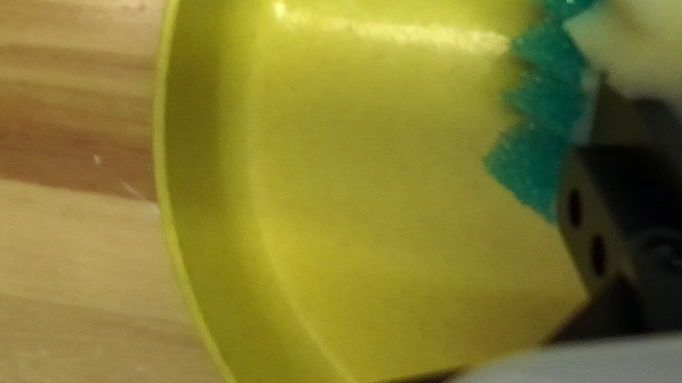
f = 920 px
Input: Nearer to camera: the surface at <231, 245>, or the surface at <44, 336>? Tell me briefly.
Output: The surface at <231, 245> is in front.
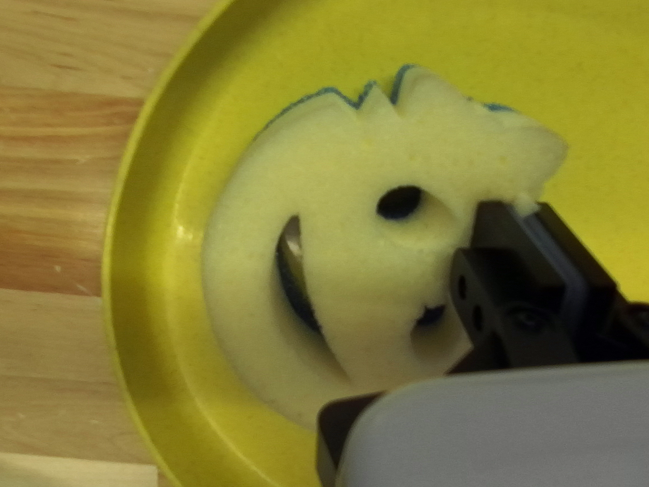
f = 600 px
Input: Nearer to camera: the surface at <385, 478>, or the surface at <439, 354>? Tell me briefly.
Output: The surface at <385, 478> is in front.
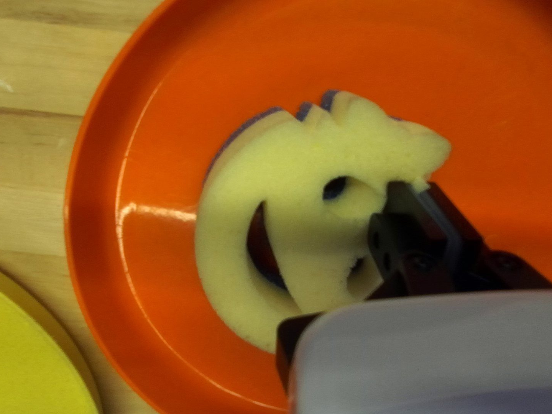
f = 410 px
Input: Nearer to camera: the plate near <148, 160>, or the sponge near <309, 160>? Tell me briefly.
Output: The sponge is in front.
